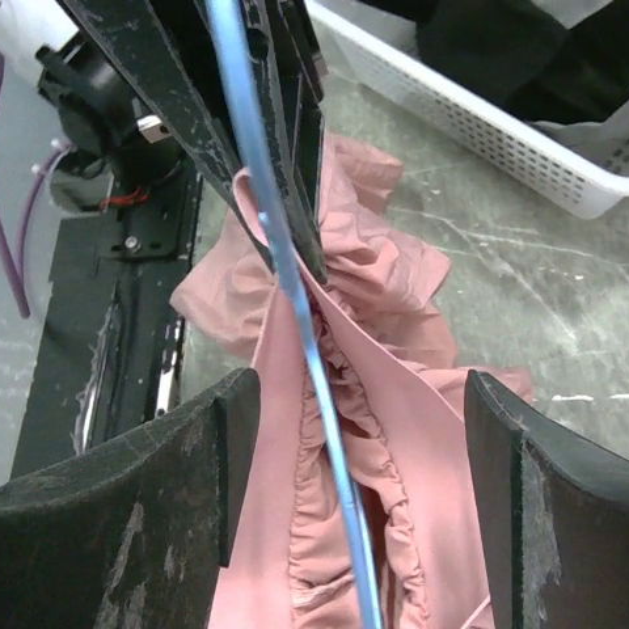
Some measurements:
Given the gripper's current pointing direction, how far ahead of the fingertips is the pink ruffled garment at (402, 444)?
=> 1 inch
